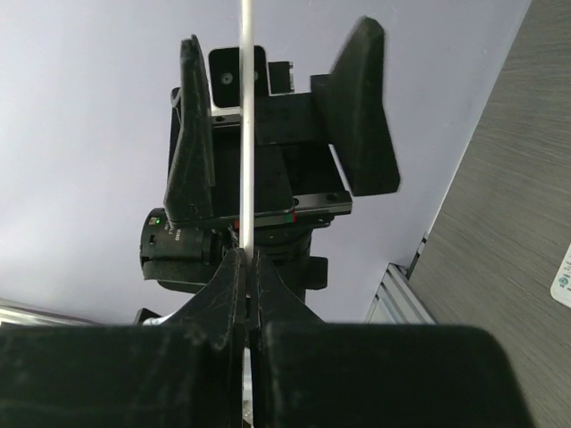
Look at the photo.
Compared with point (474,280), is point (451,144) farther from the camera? yep
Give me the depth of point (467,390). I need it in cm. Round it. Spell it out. three centimetres
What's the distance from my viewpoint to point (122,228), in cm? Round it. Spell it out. seventy centimetres
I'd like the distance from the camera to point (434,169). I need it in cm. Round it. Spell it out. seventy-one centimetres
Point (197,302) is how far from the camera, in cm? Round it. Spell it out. nine centimetres
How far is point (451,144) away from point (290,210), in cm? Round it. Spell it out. fifty-nine centimetres
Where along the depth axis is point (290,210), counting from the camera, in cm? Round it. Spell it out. nineteen centimetres
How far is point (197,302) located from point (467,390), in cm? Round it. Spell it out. seven centimetres
